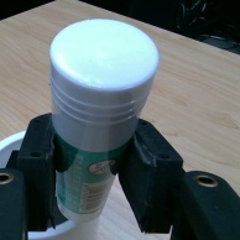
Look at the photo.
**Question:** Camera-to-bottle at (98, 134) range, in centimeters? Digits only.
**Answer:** 7.4

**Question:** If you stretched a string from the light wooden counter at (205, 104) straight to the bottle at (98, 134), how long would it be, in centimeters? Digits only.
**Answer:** 34.2

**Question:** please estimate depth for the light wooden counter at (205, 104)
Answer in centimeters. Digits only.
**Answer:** 39.4

